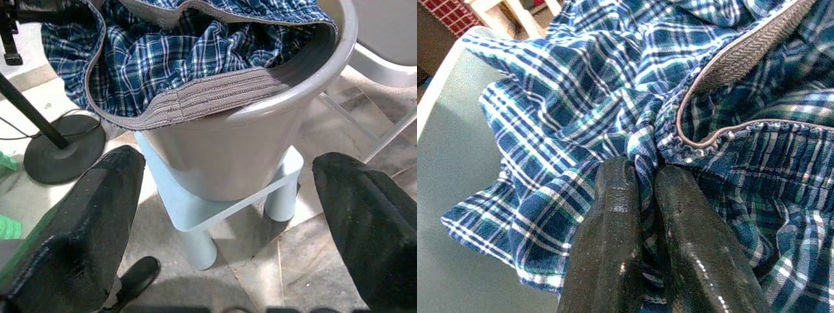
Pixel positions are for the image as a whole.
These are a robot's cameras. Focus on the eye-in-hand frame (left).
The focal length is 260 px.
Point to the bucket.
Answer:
(260, 130)

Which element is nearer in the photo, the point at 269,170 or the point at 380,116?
the point at 269,170

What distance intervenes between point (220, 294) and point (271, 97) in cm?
62.0

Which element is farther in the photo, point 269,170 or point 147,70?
point 269,170

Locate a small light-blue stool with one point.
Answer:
(215, 208)

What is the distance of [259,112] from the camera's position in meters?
0.20

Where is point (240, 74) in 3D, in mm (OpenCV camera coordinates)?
(25, -63, 208)

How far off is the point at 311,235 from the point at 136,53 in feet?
2.25

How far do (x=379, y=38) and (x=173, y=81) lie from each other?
468 millimetres

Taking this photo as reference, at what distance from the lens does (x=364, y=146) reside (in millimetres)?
851

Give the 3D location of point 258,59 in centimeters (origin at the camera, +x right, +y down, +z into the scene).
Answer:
(4.4, -8.3, 23.2)

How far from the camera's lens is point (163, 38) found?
223 mm

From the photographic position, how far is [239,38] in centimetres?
22.7

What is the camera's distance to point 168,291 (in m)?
0.70

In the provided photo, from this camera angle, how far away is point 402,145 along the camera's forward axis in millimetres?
838

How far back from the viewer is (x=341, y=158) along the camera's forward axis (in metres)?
0.09

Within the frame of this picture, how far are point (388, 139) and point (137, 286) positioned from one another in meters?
0.88

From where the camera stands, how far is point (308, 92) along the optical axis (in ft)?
0.69

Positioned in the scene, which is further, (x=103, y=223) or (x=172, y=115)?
(x=172, y=115)
